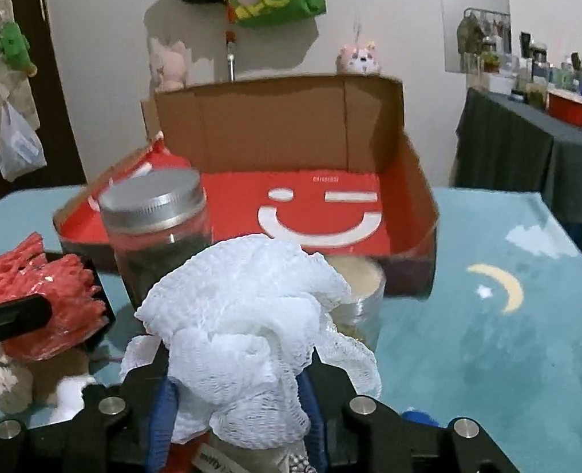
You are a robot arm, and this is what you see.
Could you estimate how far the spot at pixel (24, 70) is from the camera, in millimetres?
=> Approx. 1095 millimetres
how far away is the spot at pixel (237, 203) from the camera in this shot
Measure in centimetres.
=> Approx. 42.7 centimetres
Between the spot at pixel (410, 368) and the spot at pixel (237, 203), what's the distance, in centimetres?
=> Approx. 28.8 centimetres
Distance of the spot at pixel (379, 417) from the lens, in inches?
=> Approx. 2.9 inches
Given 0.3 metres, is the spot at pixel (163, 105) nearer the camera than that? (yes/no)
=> No
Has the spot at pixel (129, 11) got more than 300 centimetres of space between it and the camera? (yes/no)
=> No
